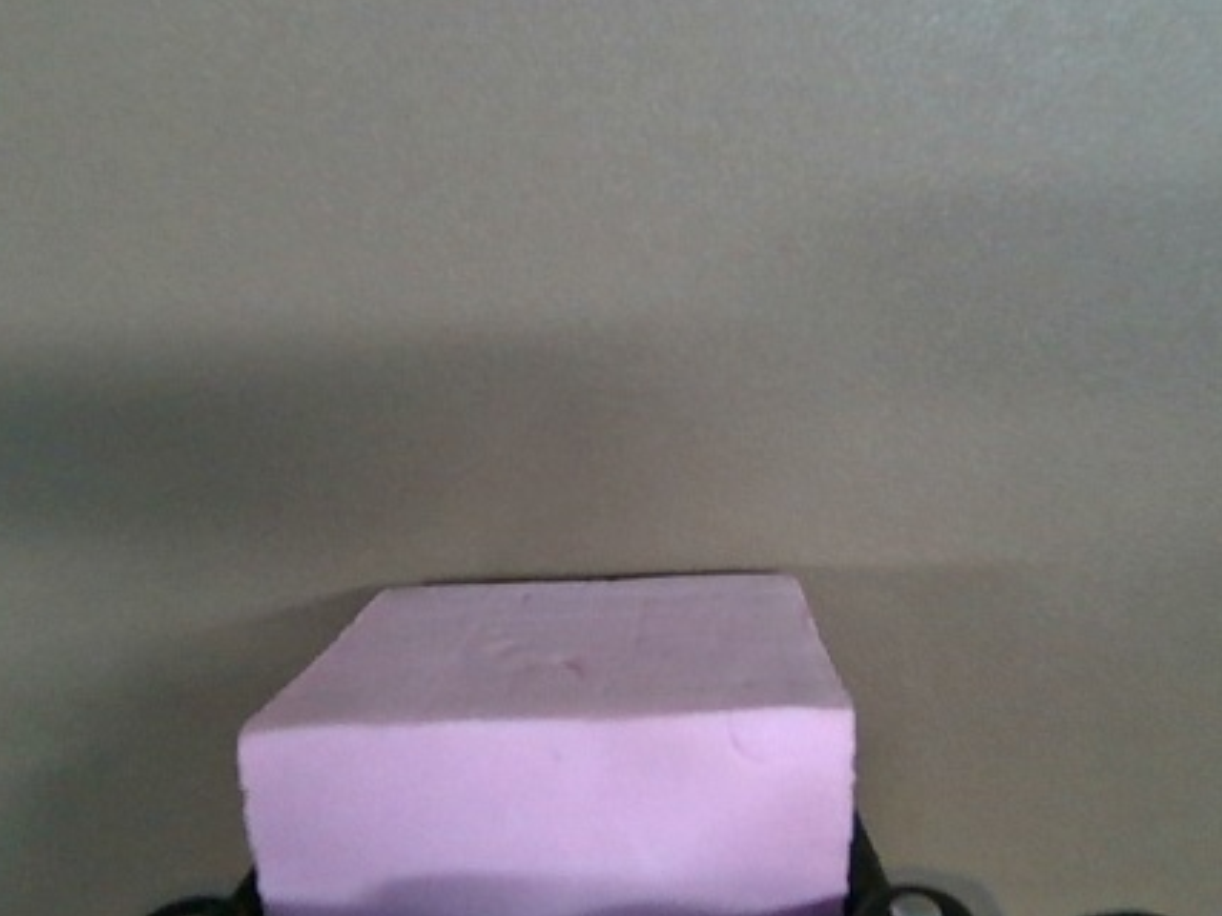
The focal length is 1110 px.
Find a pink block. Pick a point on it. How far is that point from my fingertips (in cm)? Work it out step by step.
Where the fingertips would meet: at (583, 797), depth ≈ 16.4 cm
Pink block: at (550, 811), depth ≈ 10.6 cm
Forward = object depth - fingertip depth = 10.6 - 16.4 = -5.8 cm
Right of the fingertips ≈ 0.1 cm
Down from the fingertips ≈ -2.0 cm
Distance = √(forward² + right² + down²) = √((-5.8)² + 0.1² + (-2.0)²) = 6.1 cm
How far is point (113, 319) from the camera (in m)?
0.167
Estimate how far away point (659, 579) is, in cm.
16.6
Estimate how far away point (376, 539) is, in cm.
17.3
